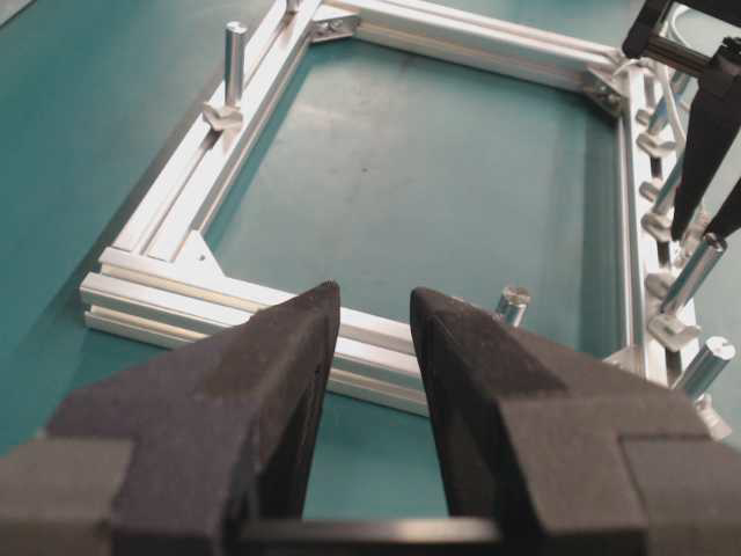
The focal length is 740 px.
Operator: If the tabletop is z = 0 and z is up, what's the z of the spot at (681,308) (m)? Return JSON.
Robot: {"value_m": 0.038}
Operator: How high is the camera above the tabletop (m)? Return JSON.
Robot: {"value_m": 0.300}
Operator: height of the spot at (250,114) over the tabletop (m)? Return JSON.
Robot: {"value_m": 0.023}
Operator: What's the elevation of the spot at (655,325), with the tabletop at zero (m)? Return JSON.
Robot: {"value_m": 0.031}
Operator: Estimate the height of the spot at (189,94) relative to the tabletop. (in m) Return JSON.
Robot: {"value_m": 0.000}
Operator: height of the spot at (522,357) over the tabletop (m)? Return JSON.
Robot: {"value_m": 0.238}
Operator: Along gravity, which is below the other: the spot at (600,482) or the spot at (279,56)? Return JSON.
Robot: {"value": "spot at (279,56)"}
